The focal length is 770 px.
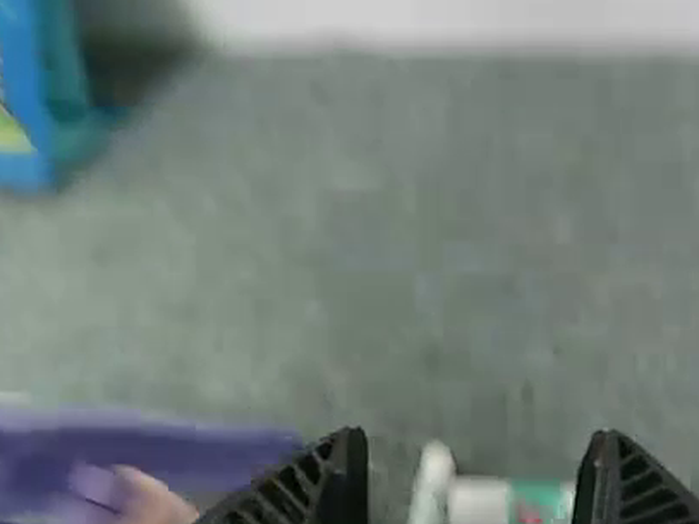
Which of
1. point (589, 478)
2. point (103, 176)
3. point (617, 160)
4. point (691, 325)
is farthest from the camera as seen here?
point (103, 176)

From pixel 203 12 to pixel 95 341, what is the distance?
0.24m

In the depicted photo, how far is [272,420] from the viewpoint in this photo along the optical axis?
353 millimetres

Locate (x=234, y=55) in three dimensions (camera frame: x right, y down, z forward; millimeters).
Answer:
(-79, -144, 562)

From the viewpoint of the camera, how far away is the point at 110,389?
398 millimetres

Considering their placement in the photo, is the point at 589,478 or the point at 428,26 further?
the point at 428,26

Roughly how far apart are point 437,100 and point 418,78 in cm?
3.1

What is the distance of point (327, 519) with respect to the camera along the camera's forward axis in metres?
0.11

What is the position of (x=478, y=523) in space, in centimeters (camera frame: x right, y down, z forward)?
(4.6, 9.5, 27.4)

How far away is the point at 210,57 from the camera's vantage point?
22.61 inches

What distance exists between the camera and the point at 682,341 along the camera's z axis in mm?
313

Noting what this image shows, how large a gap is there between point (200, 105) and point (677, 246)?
0.34m

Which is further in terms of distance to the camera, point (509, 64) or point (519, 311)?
point (509, 64)

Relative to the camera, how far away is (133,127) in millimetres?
560

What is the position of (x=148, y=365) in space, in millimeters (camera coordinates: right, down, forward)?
(-100, 52, 400)

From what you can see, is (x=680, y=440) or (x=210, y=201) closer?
(x=680, y=440)

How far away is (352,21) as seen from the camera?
49.5 cm

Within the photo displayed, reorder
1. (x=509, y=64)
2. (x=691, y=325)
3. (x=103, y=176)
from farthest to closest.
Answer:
1. (x=103, y=176)
2. (x=509, y=64)
3. (x=691, y=325)

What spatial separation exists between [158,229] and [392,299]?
167 millimetres

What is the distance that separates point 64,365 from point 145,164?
0.521ft

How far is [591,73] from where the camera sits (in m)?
0.45

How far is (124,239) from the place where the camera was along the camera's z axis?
18.76 inches

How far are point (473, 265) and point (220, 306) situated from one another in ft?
0.44
